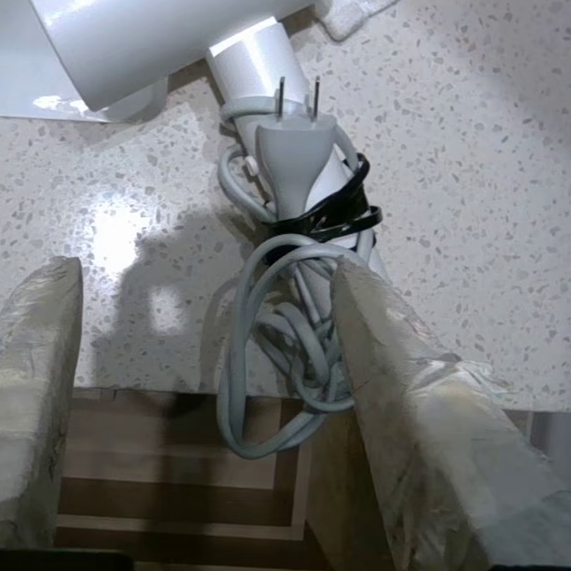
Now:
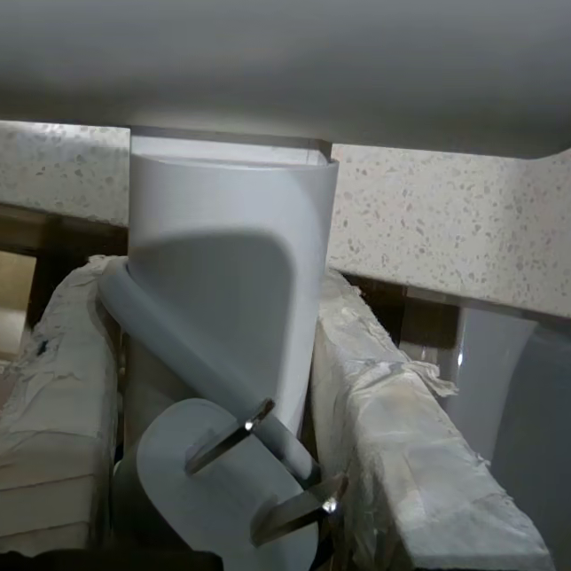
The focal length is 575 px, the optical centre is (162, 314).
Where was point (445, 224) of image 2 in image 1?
[509, 338]
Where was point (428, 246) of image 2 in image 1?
[489, 365]
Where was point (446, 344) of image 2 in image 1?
hidden
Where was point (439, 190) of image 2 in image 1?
[500, 300]
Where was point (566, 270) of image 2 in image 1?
out of view
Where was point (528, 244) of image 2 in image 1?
out of view
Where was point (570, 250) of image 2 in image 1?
out of view
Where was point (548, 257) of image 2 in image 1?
out of view
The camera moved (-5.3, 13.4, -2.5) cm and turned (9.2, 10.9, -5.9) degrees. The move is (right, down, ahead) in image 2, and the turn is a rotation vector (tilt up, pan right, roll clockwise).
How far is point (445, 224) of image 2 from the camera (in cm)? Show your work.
Match in image 1: (509, 338)
Lens distortion: small
Without the rotation = (509, 338) rotated by (-9.2, -10.9, 5.9) degrees = (371, 454)
Shift in y = 454 − 224 = 230 px
Pixels from centre = 454 − 314 = 140 px
Depth = (focal length × move down − pixels from centre × move ahead) / shift = (575 × 13.4 − 140 × (-2.5)) / 230 = (7705 − (-350)) / 230 = 8055 / 230 = 35.0 cm
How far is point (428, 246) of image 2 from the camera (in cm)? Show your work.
Match in image 1: (489, 365)
Lens distortion: small
Without the rotation = (489, 365) rotated by (-9.2, -10.9, 5.9) degrees = (353, 479)
Shift in y = 479 − 246 = 233 px
Pixels from centre = 479 − 314 = 165 px
Depth = (focal length × move down − pixels from centre × move ahead) / shift = (575 × 13.4 − 165 × (-2.5)) / 233 = (7705 − (-412.5)) / 233 = 8117.5 / 233 = 34.8 cm
